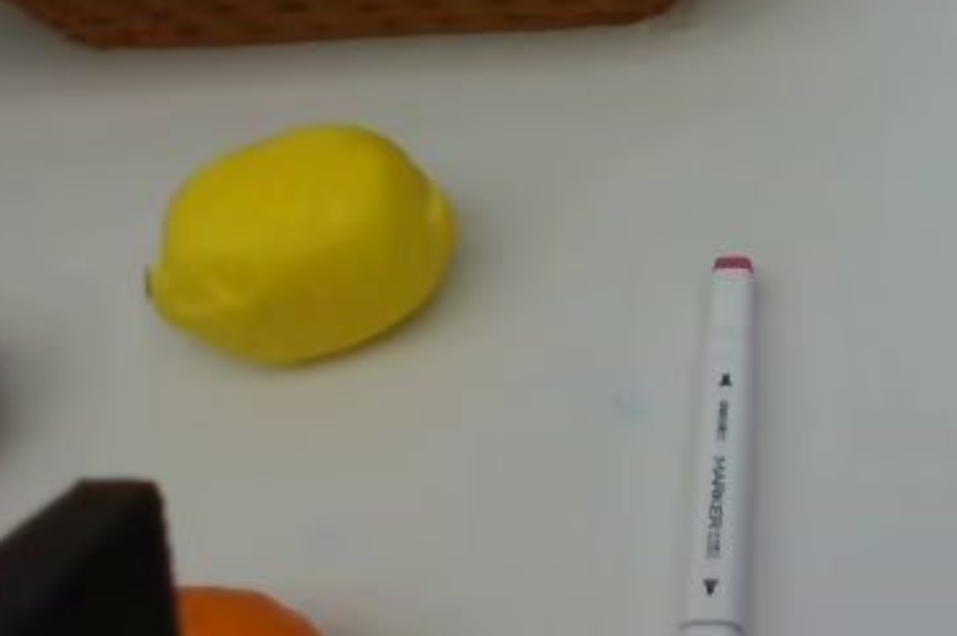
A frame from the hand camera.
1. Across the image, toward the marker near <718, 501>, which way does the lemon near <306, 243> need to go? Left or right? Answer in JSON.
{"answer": "right"}
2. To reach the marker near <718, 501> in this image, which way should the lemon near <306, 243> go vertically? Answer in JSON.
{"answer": "down"}
